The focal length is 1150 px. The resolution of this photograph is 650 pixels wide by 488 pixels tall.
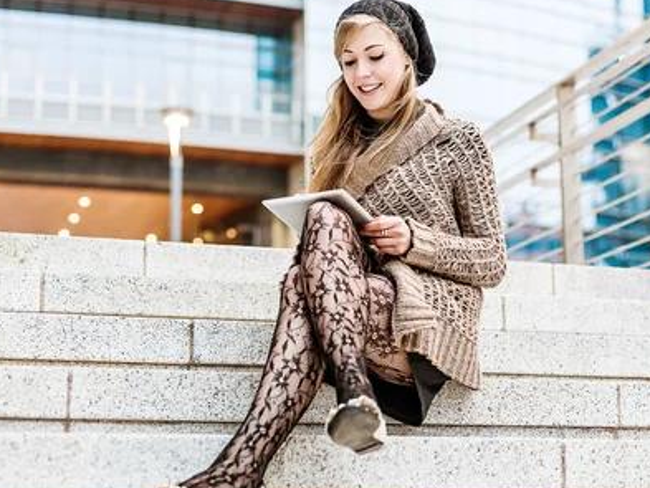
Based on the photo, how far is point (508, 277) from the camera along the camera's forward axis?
434 centimetres

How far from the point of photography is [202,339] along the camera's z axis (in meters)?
3.16

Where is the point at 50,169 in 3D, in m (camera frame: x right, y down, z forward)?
(-4.04, -1.10, 17.18)

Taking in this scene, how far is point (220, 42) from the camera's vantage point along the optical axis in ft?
60.1

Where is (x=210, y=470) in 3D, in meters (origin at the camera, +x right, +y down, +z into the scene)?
(-0.25, 0.49, 2.53)

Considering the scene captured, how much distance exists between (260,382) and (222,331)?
1.77 ft

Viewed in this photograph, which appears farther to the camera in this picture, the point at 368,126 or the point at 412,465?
the point at 368,126

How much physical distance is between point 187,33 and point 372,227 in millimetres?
15880

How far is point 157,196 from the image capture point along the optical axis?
17.8 m

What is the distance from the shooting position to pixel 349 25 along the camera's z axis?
10.3 ft

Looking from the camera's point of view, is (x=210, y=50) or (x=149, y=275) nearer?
(x=149, y=275)

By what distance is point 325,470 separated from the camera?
108 inches

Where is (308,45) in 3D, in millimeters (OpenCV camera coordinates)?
(-263, -3162, 18371)

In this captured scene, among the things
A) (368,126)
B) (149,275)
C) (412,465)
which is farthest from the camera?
(149,275)

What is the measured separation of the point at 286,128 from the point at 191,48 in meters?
1.96

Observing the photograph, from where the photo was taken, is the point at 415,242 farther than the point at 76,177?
No

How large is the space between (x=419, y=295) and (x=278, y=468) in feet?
1.80

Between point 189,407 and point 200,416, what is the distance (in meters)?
0.04

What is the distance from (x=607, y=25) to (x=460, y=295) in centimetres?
2041

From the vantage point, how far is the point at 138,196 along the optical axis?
17.7m

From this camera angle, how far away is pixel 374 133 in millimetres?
3291

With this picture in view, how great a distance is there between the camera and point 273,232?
1701 centimetres

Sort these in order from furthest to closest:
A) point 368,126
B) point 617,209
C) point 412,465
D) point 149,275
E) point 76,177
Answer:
point 617,209 > point 76,177 > point 149,275 > point 368,126 > point 412,465
